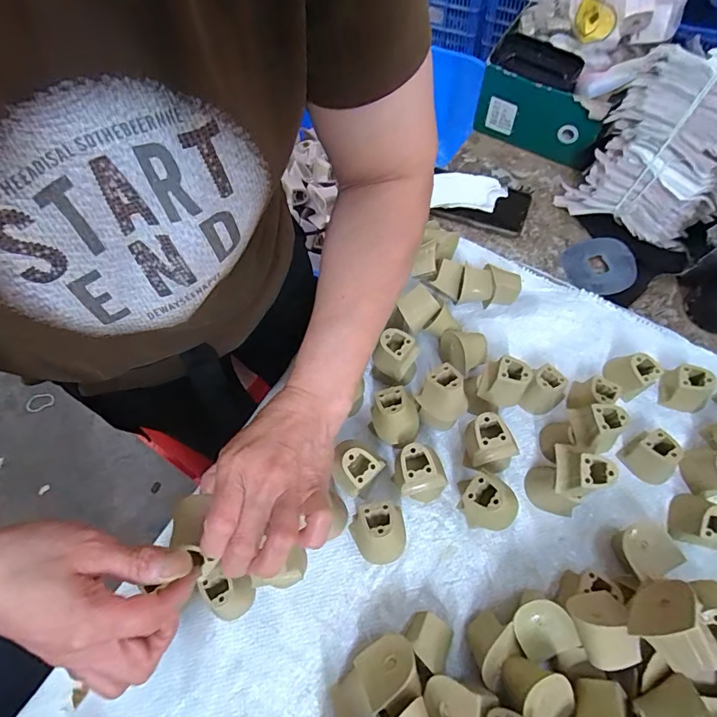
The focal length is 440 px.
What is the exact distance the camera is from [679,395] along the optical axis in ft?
1.450

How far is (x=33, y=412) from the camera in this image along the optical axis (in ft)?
4.201

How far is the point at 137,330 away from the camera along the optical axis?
0.283m

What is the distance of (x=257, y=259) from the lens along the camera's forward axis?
0.371 metres

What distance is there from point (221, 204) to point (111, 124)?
0.060m

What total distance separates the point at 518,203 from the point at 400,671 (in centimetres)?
54.1

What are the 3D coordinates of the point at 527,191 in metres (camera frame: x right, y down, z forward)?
(0.234, -0.233, 0.605)

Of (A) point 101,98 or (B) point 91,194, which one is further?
(B) point 91,194

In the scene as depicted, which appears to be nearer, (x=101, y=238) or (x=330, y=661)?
(x=101, y=238)

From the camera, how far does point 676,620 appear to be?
27.9 cm

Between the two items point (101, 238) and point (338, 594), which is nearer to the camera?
point (101, 238)

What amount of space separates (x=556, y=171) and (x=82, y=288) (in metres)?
0.615

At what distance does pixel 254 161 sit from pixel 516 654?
39.8 centimetres

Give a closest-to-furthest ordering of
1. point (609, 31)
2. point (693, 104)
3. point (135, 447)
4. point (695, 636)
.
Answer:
point (695, 636) < point (693, 104) < point (609, 31) < point (135, 447)

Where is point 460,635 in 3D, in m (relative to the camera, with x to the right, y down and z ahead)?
(0.087, 0.237, 0.371)

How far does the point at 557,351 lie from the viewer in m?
0.491

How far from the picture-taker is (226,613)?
15.44 inches

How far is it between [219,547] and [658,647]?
0.966 ft

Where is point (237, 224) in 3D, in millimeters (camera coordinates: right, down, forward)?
(-74, -81, 265)

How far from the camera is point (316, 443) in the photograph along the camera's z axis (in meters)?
0.306

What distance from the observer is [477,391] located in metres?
0.435

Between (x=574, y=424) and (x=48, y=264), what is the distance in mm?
427

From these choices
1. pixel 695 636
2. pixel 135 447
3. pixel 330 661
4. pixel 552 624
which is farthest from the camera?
pixel 135 447
